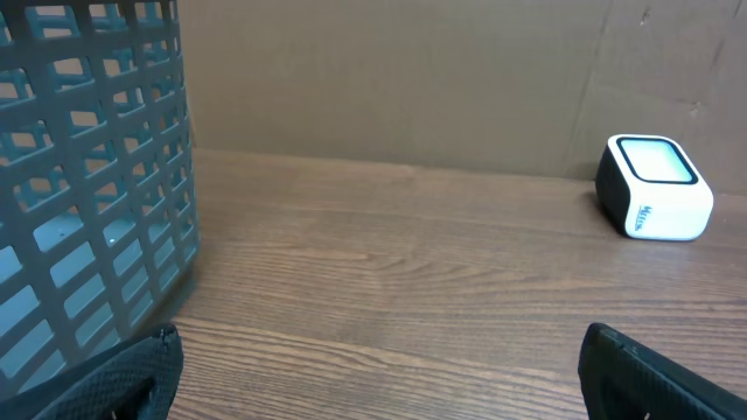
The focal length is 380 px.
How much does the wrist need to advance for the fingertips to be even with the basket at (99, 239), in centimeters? about 11.3 centimeters
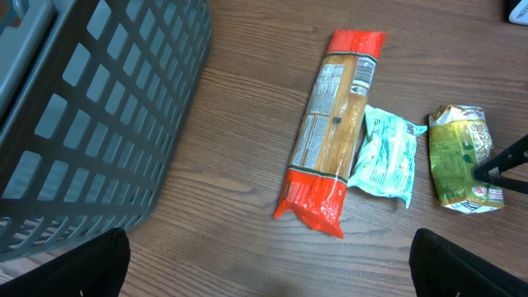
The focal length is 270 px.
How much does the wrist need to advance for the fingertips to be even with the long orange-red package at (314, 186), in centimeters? about 20.5 centimeters
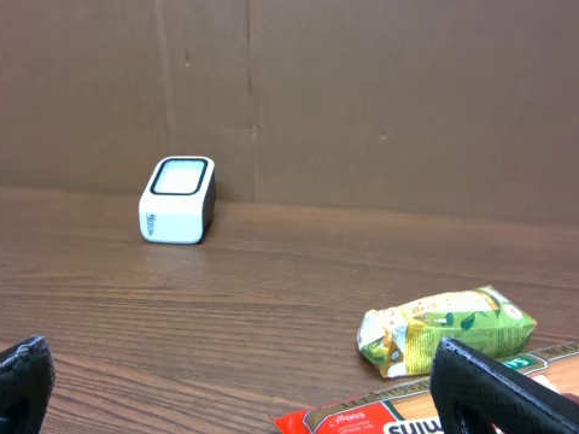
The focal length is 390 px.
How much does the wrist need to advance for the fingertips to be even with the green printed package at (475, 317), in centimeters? about 17.8 centimeters
